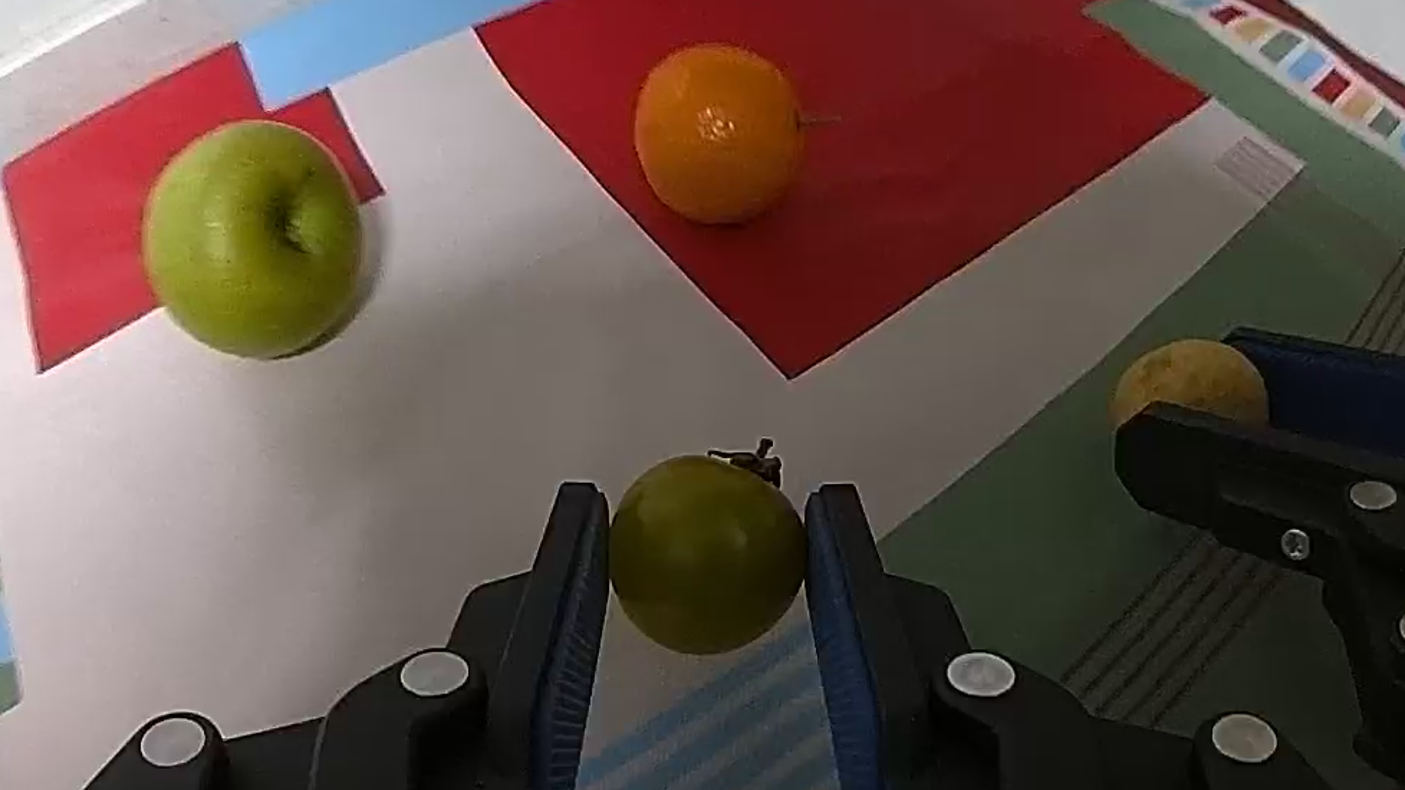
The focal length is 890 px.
If the orange at (719, 122) were pushed toward the right edge of the photo, would it get horizontally farther from the yellowish fruit at (1198, 375)? no
If the picture stays fixed, which way must the frame move to put the yellowish fruit at (1198, 375) in the centre, right or left? right
